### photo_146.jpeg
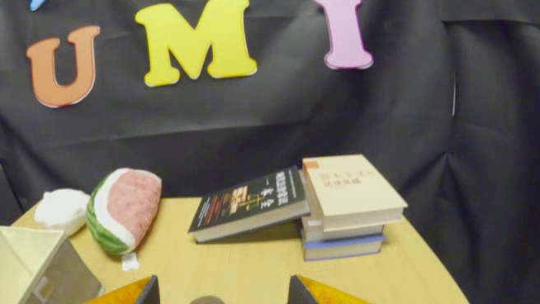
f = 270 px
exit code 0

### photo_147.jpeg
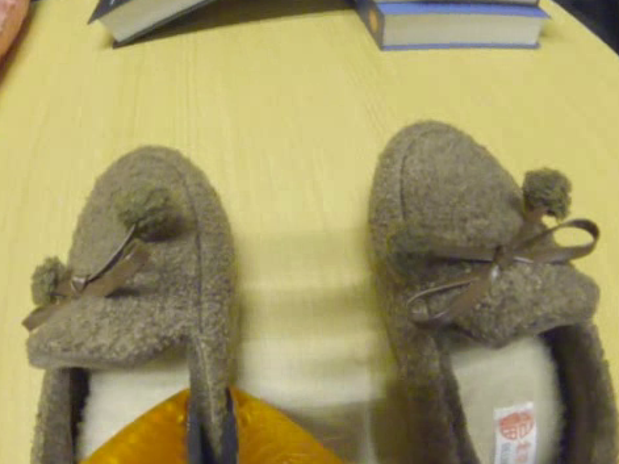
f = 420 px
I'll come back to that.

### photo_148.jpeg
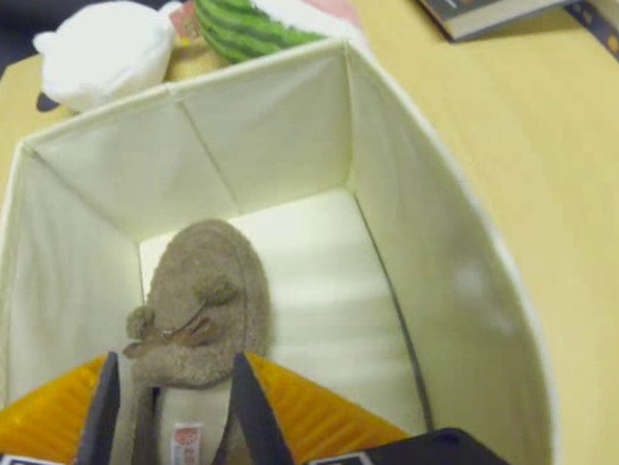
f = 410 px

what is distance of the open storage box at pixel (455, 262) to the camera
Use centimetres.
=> 16.4 cm
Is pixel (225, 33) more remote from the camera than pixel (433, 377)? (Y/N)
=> Y
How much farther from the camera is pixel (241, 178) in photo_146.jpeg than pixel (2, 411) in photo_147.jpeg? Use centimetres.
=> 70.8 cm
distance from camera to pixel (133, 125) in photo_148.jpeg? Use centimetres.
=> 20.0 cm
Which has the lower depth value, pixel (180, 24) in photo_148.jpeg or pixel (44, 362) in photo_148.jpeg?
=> pixel (44, 362) in photo_148.jpeg
